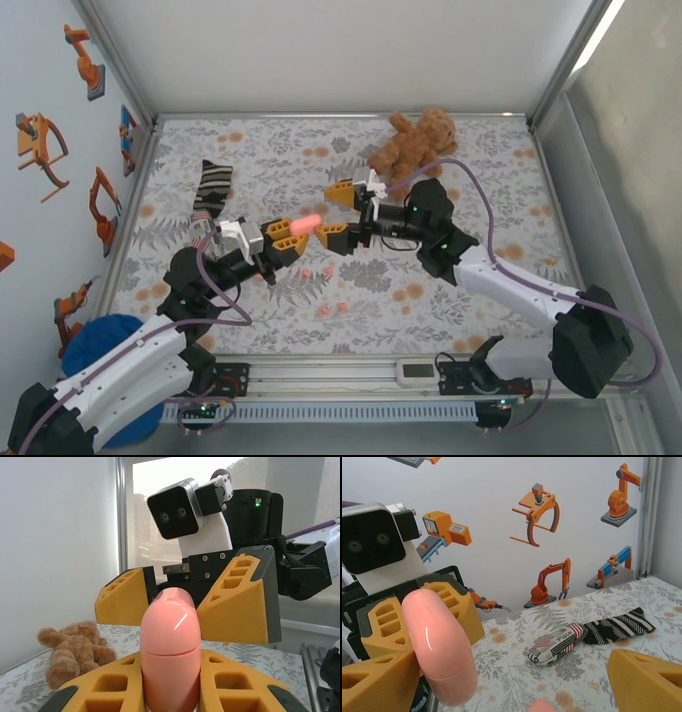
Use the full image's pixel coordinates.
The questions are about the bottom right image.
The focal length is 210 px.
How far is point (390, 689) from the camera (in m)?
0.074
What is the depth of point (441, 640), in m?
0.082
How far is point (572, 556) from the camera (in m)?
0.724
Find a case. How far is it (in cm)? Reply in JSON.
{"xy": [440, 648], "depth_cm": 8.1}
